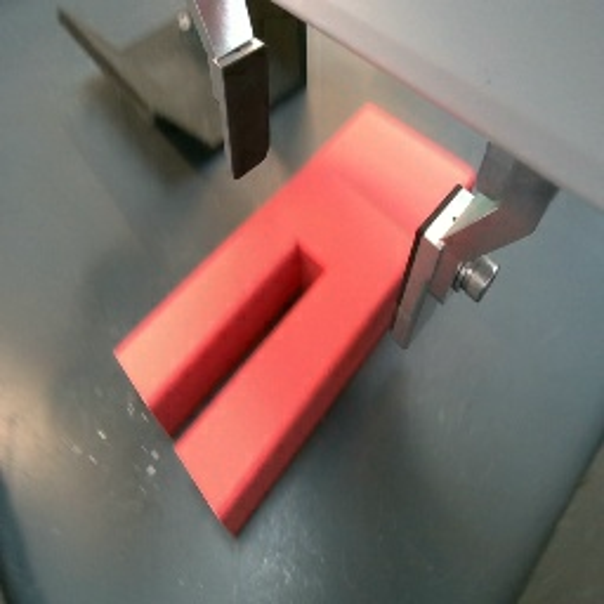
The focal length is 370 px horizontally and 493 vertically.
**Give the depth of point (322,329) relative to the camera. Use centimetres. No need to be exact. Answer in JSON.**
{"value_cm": 14}

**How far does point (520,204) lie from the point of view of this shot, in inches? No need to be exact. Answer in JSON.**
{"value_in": 3}

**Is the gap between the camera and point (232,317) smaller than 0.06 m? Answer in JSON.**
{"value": false}

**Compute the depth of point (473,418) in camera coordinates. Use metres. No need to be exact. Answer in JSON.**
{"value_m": 0.14}

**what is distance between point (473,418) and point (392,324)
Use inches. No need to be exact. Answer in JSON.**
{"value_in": 2}

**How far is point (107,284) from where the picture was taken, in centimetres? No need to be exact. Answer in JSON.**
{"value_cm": 18}

